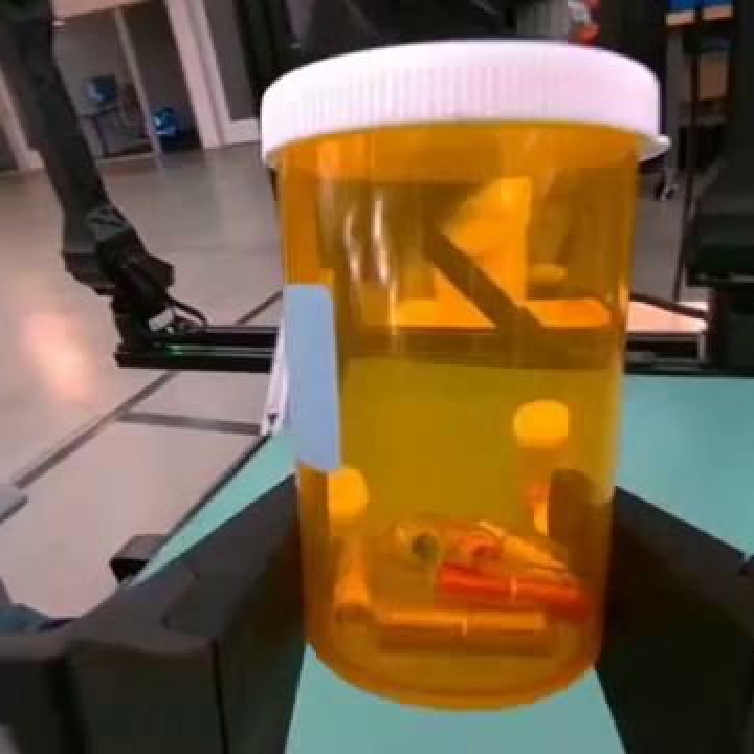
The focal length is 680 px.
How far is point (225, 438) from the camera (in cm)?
230.6
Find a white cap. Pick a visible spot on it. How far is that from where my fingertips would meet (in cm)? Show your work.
Where the fingertips would meet: pixel (435, 495), depth: about 10.9 cm
White cap: pixel (438, 82), depth: about 6.5 cm
Forward = object depth - fingertip depth = 6.5 - 10.9 = -4.4 cm
Right of the fingertips: about -0.4 cm
Down from the fingertips: about -4.7 cm
Straight-line distance = sqrt(forward^2 + right^2 + down^2) = sqrt((-4.4)^2 + (-0.4)^2 + (-4.7)^2) = 6.5 cm
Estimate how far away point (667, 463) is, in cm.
45.2
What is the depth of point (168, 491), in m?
2.078
